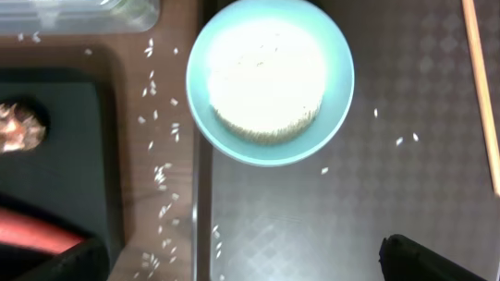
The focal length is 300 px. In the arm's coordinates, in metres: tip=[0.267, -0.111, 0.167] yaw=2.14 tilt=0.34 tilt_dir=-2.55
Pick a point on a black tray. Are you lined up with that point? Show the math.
Black tray: at (303, 222)
Going straight down, the gripper lands at: (246, 160)
Offset right in the picture ≈ 0.054 m
Offset up in the picture ≈ -0.057 m
Picture right, in the arm's axes = (cos(yaw), sin(yaw)) = (cos(2.14), sin(2.14)) = (-0.539, 0.842)
Picture up, in the arm's axes = (-sin(yaw), cos(yaw)) = (-0.842, -0.539)
Move = offset right * picture right + offset up * picture up = 0.054 * (-0.539, 0.842) + (-0.057) * (-0.842, -0.539) = (0.019, 0.076) m
New position = tip + move = (0.267, -0.111) + (0.019, 0.076) = (0.286, -0.035) m
Distance to move = sqrt(0.019^2 + 0.076^2) = 0.078 m
Lined up (within 0.02 m)? 0.078 >= 0.02, so no
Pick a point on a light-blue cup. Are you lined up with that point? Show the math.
Light-blue cup: at (283, 6)
Going straight down, the gripper lands at: (246, 160)
Offset right in the picture ≈ 0.026 m
Offset up in the picture ≈ 0.118 m
Picture right, in the arm's axes = (cos(yaw), sin(yaw)) = (cos(2.14), sin(2.14)) = (-0.539, 0.842)
Picture up, in the arm's axes = (-sin(yaw), cos(yaw)) = (-0.842, -0.539)
Move = offset right * picture right + offset up * picture up = 0.026 * (-0.539, 0.842) + 0.118 * (-0.842, -0.539) = (-0.113, -0.042) m
New position = tip + move = (0.267, -0.111) + (-0.113, -0.042) = (0.154, -0.153) m
Distance to move = sqrt((-0.113)^2 + (-0.042)^2) = 0.121 m
Lined up (within 0.02 m)? 0.121 >= 0.02, so no
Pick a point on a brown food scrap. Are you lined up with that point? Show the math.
Brown food scrap: at (1, 130)
Going straight down, the gripper lands at: (246, 160)
Offset right in the picture ≈ -0.207 m
Offset up in the picture ≈ 0.026 m
Picture right, in the arm's axes = (cos(yaw), sin(yaw)) = (cos(2.14), sin(2.14)) = (-0.539, 0.842)
Picture up, in the arm's axes = (-sin(yaw), cos(yaw)) = (-0.842, -0.539)
Move = offset right * picture right + offset up * picture up = -0.207 * (-0.539, 0.842) + 0.026 * (-0.842, -0.539) = (0.090, -0.188) m
New position = tip + move = (0.267, -0.111) + (0.090, -0.188) = (0.357, -0.299) m
Distance to move = sqrt(0.090^2 + (-0.188)^2) = 0.208 m
Lined up (within 0.02 m)? 0.208 >= 0.02, so no
